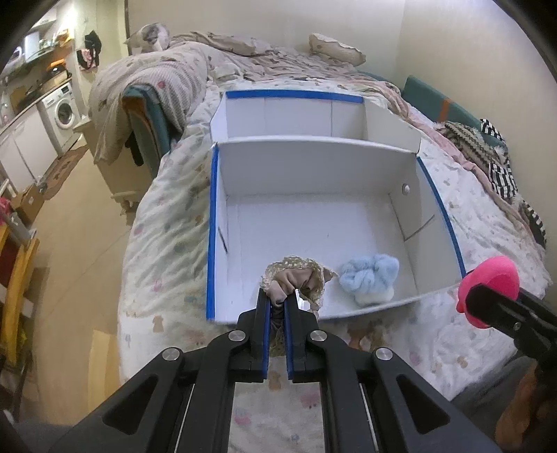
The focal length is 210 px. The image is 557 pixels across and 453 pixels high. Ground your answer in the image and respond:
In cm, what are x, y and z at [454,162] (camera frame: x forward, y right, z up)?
(64.0, 76.1, 31.9)

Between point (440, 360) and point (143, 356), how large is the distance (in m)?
0.47

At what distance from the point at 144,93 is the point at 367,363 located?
22.65 inches

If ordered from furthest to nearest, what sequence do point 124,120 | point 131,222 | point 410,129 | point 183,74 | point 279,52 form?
point 279,52
point 131,222
point 183,74
point 124,120
point 410,129

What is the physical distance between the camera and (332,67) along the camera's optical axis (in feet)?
3.63

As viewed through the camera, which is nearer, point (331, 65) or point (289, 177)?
point (289, 177)

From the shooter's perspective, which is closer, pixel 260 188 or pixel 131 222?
pixel 260 188

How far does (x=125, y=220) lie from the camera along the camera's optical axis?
0.94 metres

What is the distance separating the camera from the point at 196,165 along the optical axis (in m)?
0.44

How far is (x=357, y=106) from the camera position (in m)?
0.44

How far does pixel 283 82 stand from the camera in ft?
2.94

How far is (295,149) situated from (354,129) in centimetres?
29.3

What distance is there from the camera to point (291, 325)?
85mm

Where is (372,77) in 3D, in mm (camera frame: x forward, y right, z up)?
(1084, 674, 1116)

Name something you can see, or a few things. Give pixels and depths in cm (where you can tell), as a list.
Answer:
- washing machine [64,111]
- pastel-patterned quilt [163,216]: 34.8 cm
- pillow [334,48]

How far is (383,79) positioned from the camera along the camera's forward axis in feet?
4.12

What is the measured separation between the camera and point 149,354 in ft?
0.74

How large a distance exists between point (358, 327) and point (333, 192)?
0.24 meters
